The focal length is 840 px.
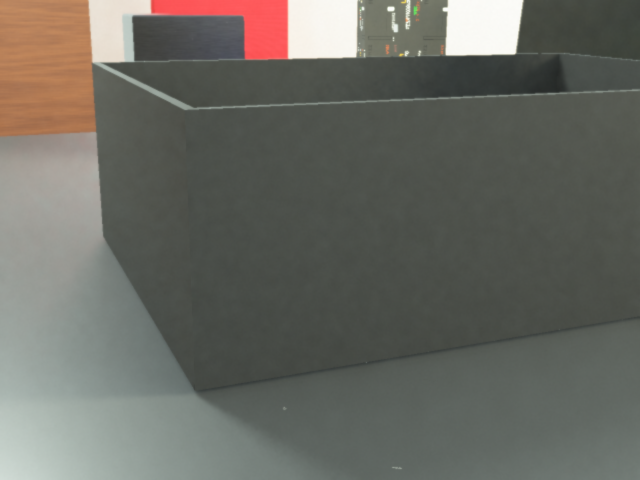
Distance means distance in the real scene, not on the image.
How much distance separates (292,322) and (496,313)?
0.107 meters

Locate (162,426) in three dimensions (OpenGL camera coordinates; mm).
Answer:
(-62, -74, -333)

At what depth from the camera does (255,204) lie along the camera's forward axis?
34.8cm

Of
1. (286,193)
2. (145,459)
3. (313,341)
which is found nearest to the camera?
(145,459)

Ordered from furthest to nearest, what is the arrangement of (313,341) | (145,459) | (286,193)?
(313,341), (286,193), (145,459)

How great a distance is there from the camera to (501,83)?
677 millimetres

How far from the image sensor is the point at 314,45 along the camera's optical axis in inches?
137.97

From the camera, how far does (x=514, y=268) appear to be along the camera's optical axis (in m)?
0.409

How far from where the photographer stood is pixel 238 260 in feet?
1.155

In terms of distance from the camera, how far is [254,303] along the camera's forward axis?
1.181 feet

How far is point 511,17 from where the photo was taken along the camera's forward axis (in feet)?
11.330

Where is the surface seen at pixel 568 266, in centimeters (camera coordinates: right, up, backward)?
(12.5, -1.3, -42.1)

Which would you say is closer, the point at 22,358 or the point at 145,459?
the point at 145,459

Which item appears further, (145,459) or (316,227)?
(316,227)

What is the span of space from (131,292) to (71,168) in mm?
386

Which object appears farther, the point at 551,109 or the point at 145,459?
the point at 551,109

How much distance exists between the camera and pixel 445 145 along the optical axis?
0.376m

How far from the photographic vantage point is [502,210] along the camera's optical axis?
397 mm

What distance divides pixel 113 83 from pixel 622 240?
292 millimetres

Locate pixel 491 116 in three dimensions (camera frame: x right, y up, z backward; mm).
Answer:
(78, 56, -381)

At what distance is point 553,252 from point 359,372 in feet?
0.381

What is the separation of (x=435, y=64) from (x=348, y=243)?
1.055 feet

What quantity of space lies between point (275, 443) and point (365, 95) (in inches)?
14.50
